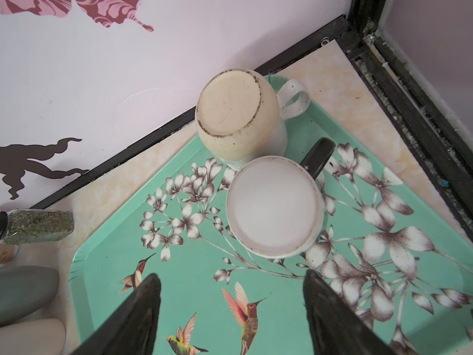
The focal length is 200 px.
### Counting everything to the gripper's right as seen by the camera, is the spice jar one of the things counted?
No

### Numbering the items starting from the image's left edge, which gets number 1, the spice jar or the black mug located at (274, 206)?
The spice jar

